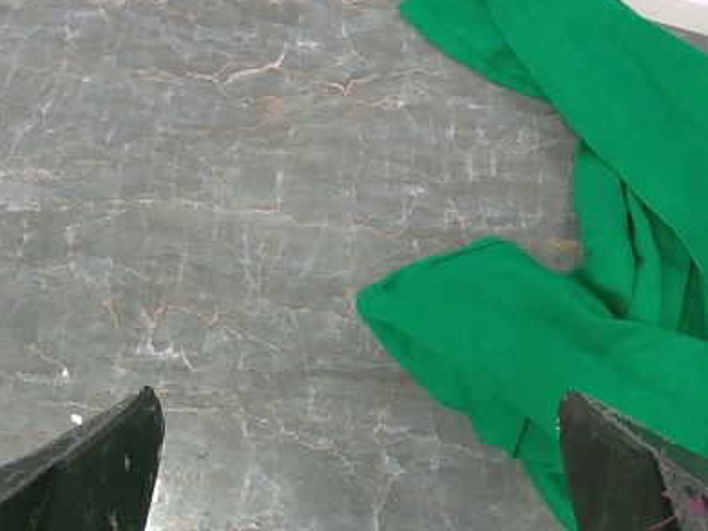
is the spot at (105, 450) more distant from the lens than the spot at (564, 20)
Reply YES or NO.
NO
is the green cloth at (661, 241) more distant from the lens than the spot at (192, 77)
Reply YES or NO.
NO
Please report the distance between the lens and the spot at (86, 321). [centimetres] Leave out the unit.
39.6
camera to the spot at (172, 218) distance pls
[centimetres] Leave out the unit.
41.6
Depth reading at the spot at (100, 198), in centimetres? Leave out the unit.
42.3
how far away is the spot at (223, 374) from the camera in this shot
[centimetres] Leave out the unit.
38.1
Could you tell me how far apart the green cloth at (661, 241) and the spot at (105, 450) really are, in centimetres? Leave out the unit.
32.3
